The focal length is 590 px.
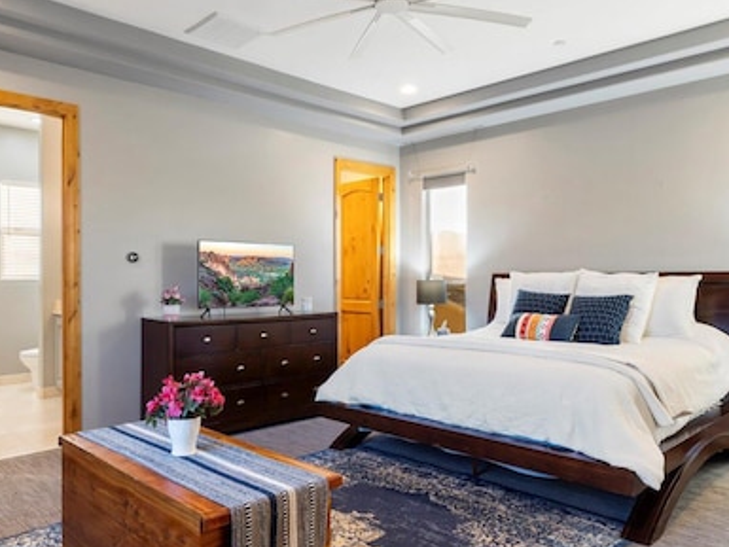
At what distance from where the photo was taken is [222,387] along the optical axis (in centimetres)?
453

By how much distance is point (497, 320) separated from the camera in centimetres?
510

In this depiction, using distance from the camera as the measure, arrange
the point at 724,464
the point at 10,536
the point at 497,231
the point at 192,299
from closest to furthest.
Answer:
1. the point at 10,536
2. the point at 724,464
3. the point at 192,299
4. the point at 497,231

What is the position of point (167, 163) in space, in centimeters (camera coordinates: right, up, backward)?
(-159, 88, -473)

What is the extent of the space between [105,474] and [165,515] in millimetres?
443

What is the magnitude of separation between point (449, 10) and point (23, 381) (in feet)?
20.0

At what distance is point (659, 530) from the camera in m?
2.79

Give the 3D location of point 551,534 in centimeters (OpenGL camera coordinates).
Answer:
(88, -123, -282)

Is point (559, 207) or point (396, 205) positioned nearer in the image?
point (559, 207)

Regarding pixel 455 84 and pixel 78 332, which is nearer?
pixel 78 332

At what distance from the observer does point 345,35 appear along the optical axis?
164 inches

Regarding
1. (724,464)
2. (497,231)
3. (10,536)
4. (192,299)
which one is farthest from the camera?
(497,231)

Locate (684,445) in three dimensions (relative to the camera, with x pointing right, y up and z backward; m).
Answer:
(1.67, -0.90, -3.14)

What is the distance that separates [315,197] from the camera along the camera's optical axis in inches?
231

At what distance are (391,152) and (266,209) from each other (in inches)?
76.2

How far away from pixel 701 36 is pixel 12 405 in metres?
6.42

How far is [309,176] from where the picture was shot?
582cm

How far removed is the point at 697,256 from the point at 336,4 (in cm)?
332

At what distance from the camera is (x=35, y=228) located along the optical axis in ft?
21.9

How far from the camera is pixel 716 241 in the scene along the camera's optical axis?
460cm

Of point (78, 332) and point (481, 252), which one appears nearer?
point (78, 332)

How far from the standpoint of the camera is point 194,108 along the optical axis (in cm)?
491

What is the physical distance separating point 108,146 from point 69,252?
85 centimetres
